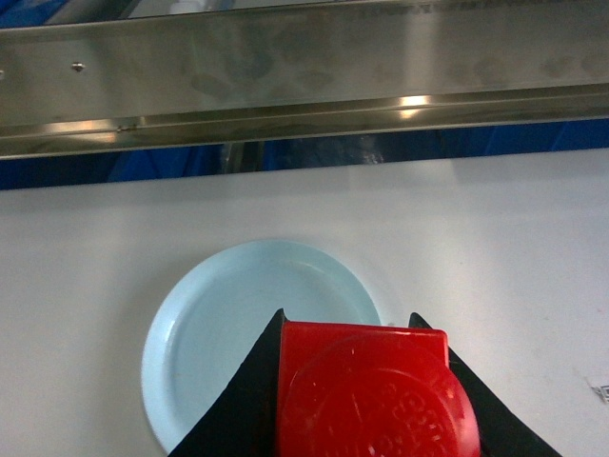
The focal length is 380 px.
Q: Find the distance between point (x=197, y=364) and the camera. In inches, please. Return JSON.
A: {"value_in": 12}
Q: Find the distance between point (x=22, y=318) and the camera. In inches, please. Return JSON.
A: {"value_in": 13}
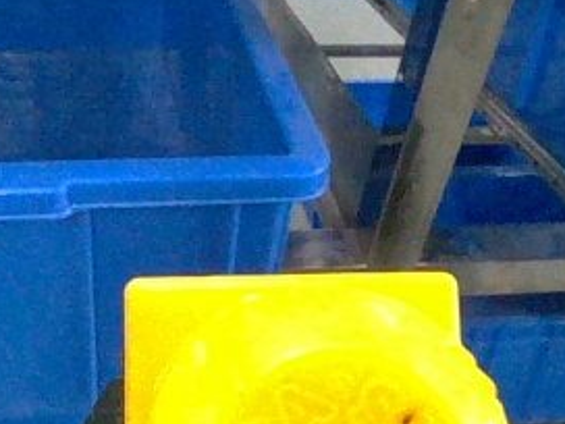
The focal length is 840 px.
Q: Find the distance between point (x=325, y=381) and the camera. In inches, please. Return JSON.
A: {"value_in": 3}
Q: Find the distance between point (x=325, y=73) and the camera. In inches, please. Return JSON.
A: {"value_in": 31}
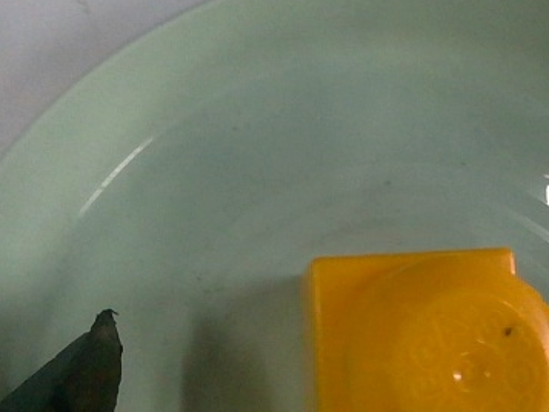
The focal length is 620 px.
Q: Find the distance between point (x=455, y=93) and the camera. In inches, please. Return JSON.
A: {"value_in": 5}
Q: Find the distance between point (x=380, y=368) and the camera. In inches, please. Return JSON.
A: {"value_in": 3}
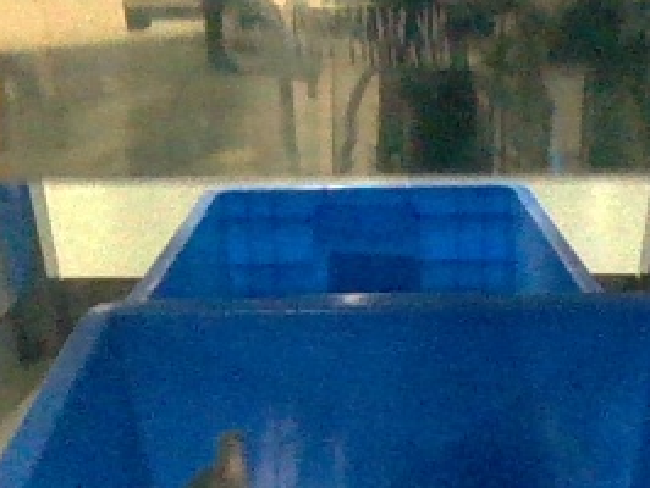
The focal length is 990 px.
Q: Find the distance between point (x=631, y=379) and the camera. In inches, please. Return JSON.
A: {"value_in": 23}
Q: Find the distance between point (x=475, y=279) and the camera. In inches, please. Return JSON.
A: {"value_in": 39}
